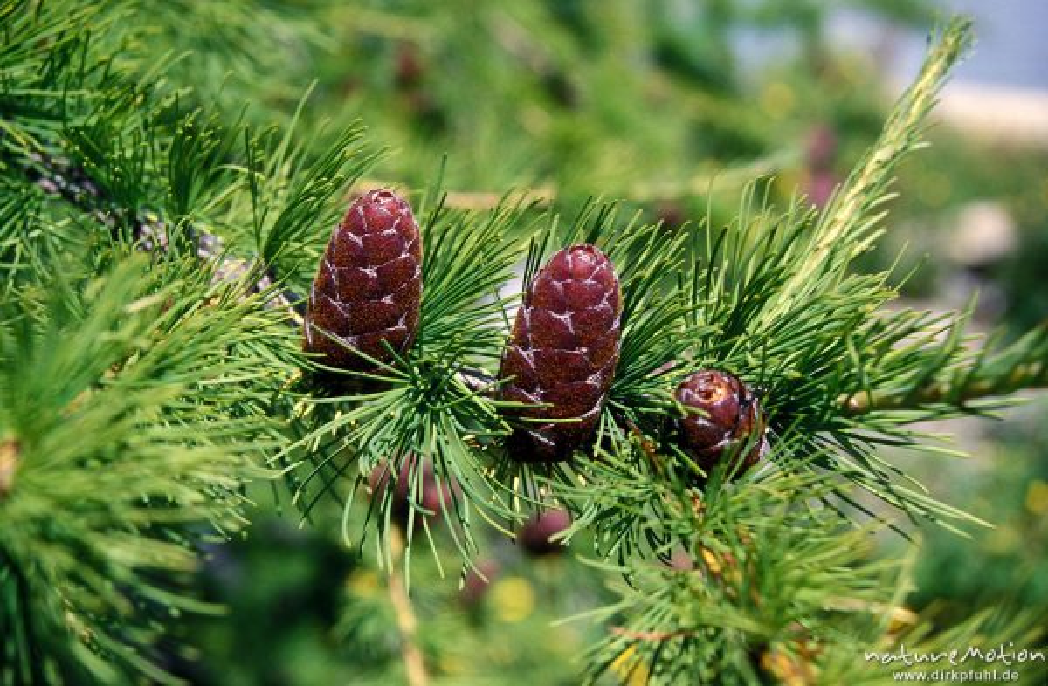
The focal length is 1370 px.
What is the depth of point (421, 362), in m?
0.223
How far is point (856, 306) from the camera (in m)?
0.221
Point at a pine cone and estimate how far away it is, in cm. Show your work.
Location: (563, 353)
Opposite edges: (540, 461), (586, 245)
Size in pixels = √((586 - 540)² + (461 - 245)²) = 221 px
Physical size ≈ 3.4 cm
Distance from the camera = focal length · physical size / size in pixels = 1370 · 3.4 / 221 = 21.1 cm
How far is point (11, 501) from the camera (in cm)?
16.9
